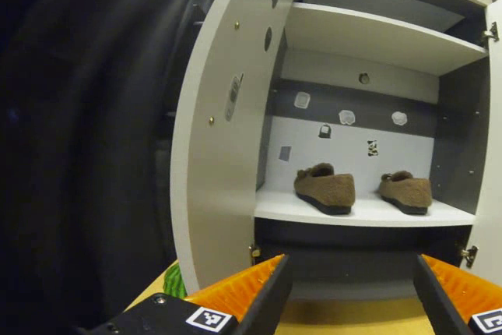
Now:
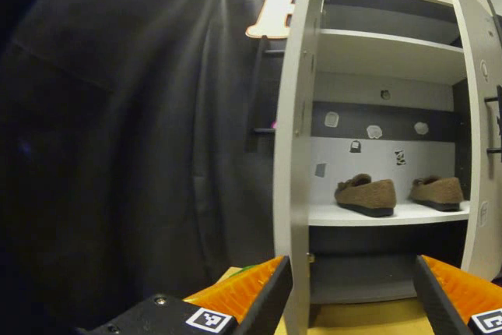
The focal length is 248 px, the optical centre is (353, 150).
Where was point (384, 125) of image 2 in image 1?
[359, 112]
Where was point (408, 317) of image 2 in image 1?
[363, 320]
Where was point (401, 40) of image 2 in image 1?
[385, 20]
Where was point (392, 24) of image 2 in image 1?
[381, 4]
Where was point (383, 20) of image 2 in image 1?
out of view
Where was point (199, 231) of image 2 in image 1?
[159, 210]
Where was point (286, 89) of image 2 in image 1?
[198, 65]
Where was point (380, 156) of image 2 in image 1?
[350, 145]
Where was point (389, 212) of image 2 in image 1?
[346, 210]
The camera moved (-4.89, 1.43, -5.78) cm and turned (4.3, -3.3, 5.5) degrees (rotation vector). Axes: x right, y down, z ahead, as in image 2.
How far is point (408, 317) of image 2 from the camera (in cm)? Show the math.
Match in image 1: (363, 320)
Lens distortion: too large to triangulate
Estimated depth ≈ 47.6 cm
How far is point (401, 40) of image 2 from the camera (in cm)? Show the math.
Match in image 1: (385, 20)
Lens distortion: too large to triangulate
Estimated depth ≈ 52.8 cm
